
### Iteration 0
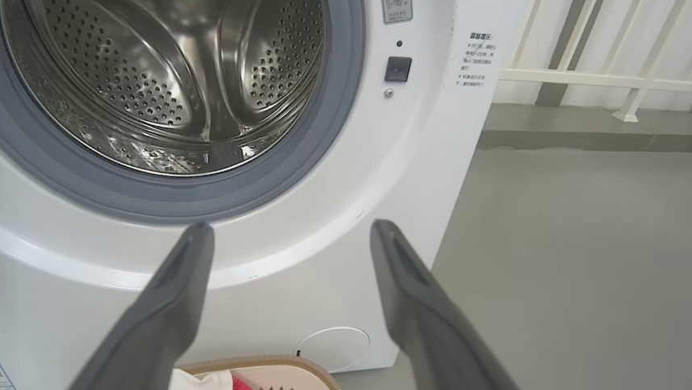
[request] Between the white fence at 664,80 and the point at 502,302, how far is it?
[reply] 1481 millimetres
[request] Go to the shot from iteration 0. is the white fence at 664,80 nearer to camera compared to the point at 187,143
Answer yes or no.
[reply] No
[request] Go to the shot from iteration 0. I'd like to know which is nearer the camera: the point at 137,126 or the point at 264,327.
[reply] The point at 264,327

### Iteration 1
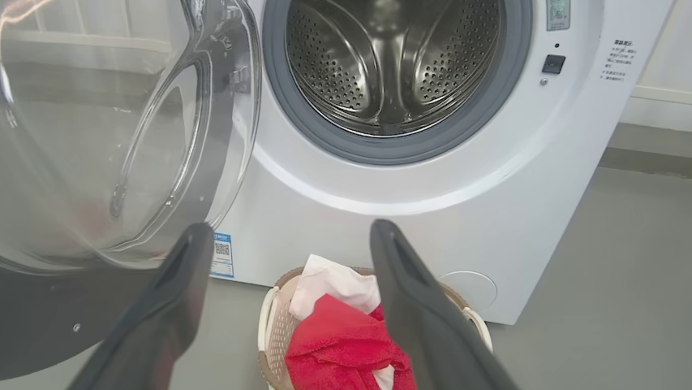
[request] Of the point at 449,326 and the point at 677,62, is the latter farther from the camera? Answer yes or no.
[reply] Yes
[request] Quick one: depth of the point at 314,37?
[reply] 894 millimetres
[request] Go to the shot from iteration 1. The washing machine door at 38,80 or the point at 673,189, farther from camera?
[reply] The point at 673,189
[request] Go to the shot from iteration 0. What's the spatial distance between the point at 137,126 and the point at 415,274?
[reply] 739 millimetres

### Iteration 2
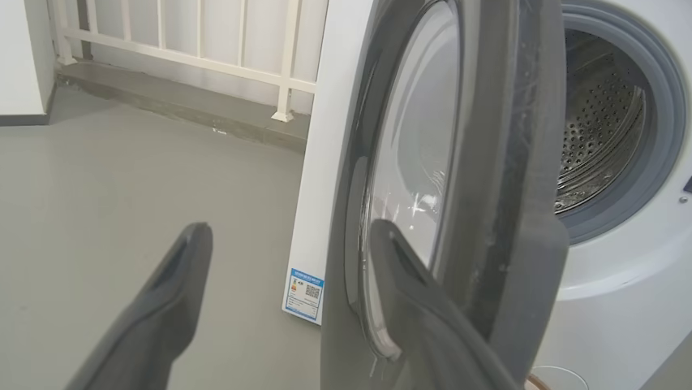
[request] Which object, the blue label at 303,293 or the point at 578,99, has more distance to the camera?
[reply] The blue label at 303,293
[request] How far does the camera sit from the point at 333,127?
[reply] 613 millimetres
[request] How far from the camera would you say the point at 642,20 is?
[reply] 491 millimetres
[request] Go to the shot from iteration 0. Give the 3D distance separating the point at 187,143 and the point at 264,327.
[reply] 407 millimetres

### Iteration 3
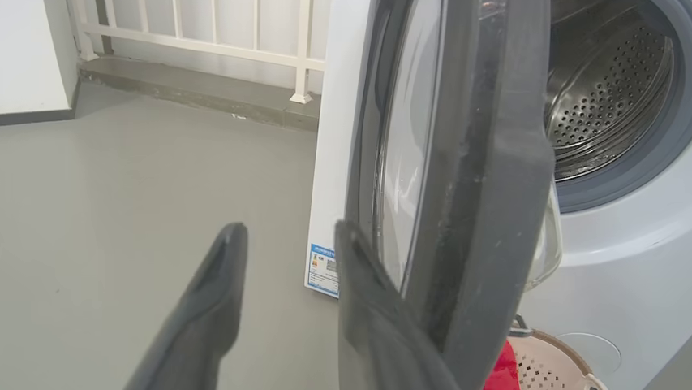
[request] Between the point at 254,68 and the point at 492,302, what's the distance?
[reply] 1782 millimetres
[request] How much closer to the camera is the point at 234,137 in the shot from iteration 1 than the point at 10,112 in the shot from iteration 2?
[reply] 902 millimetres
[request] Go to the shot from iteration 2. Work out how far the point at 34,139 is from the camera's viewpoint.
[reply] 1301 millimetres
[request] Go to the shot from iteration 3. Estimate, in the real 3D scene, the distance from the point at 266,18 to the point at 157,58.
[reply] 705 millimetres
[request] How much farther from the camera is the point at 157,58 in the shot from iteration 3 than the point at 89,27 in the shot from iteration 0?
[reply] 1299 millimetres
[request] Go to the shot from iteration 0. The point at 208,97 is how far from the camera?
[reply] 699 millimetres
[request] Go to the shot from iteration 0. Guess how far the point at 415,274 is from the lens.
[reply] 87 millimetres
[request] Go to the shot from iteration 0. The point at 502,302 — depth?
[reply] 836 millimetres
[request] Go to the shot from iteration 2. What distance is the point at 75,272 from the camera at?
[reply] 809 millimetres
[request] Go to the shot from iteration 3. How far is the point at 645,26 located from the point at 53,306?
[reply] 1051 millimetres
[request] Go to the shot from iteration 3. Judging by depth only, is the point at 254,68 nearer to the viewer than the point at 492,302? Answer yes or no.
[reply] No
